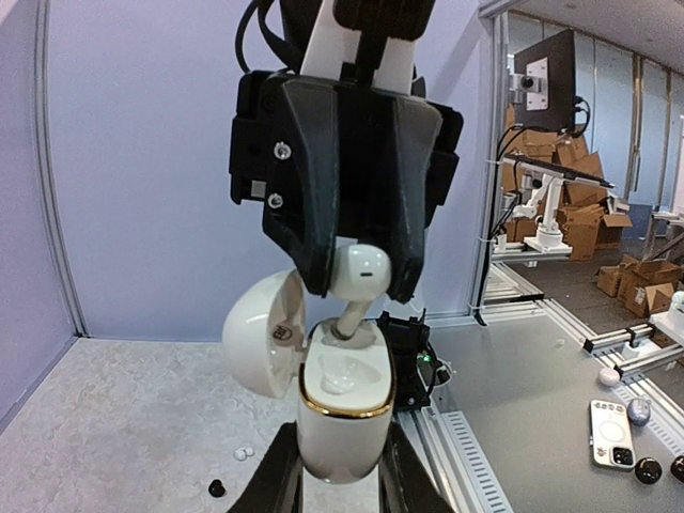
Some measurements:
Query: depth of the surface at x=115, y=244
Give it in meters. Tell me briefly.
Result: The surface at x=115, y=244 appears at a camera distance of 0.731 meters.
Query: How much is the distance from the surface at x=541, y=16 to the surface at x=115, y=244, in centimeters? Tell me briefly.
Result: Measured point to point, the surface at x=541, y=16 and the surface at x=115, y=244 are 498.5 centimeters apart.
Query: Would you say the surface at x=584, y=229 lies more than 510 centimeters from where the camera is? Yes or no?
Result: no
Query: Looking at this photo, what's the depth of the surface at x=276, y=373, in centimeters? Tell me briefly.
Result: In this image, the depth of the surface at x=276, y=373 is roughly 8.2 centimeters.
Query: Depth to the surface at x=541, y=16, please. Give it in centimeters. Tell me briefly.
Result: The surface at x=541, y=16 lies at roughly 340.4 centimeters from the camera.
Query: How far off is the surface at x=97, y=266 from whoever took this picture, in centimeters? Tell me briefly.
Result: Looking through the camera, the surface at x=97, y=266 is about 74.3 centimeters away.
